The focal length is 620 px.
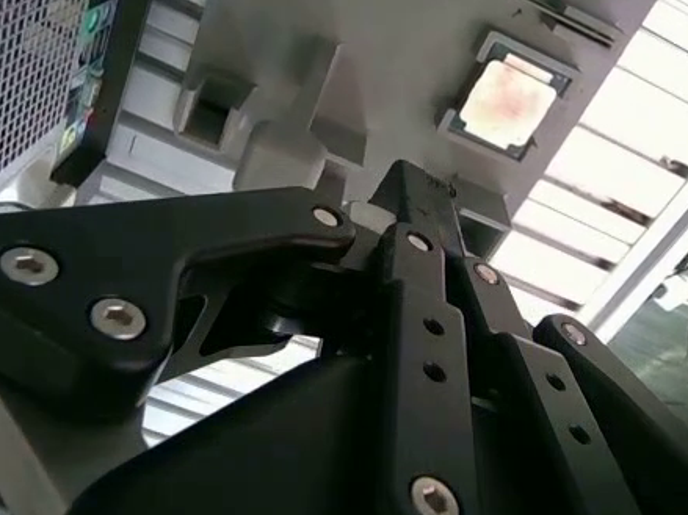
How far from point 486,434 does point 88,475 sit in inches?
2.08

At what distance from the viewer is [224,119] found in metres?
0.349

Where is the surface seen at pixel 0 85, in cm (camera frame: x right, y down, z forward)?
(-13.2, -6.6, 23.9)

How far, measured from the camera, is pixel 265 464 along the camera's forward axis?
0.070m

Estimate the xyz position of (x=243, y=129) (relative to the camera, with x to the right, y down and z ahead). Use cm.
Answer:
(-6.0, -7.7, 37.2)

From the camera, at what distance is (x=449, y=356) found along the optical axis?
0.299 ft

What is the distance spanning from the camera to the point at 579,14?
297 mm

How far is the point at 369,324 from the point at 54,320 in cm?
5.0

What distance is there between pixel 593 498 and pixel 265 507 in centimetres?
3.9

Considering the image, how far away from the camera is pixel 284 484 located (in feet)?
0.225

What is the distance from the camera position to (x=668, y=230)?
396mm

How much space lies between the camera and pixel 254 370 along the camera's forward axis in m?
0.489

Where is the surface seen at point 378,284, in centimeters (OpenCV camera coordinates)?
(0.6, 0.5, 11.0)

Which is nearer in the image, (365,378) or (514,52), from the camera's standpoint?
(365,378)

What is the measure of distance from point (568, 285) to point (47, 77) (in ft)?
1.115

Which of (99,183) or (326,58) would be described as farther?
(99,183)

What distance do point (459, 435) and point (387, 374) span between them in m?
0.012

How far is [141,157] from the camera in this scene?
1.296 feet

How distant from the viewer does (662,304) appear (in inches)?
55.49

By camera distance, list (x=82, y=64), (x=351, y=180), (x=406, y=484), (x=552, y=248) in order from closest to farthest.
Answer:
(x=406, y=484) → (x=82, y=64) → (x=351, y=180) → (x=552, y=248)

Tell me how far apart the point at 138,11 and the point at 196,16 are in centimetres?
3.1

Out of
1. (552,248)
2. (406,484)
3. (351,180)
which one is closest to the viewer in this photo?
(406,484)
